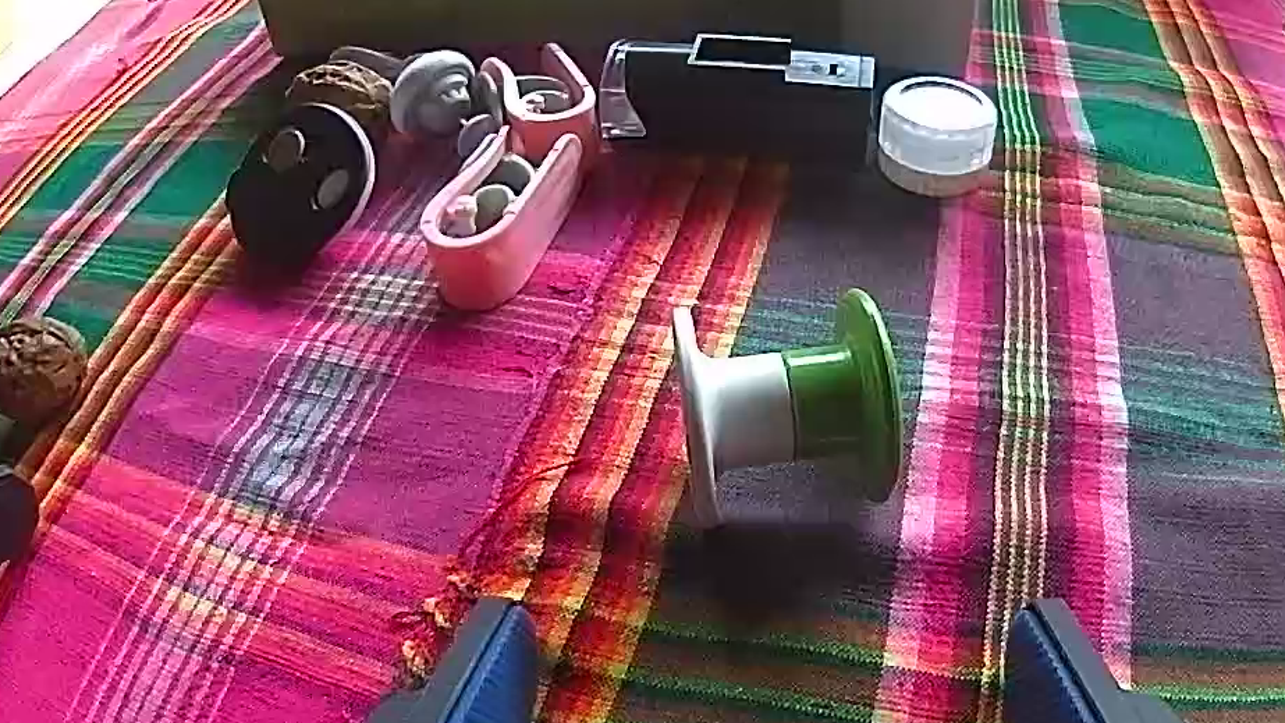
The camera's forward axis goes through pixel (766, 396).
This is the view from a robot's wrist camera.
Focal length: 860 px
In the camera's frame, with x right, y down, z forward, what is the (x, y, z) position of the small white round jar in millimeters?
(39, -59, 183)
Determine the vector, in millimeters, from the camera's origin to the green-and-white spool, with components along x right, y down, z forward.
(4, 1, 122)
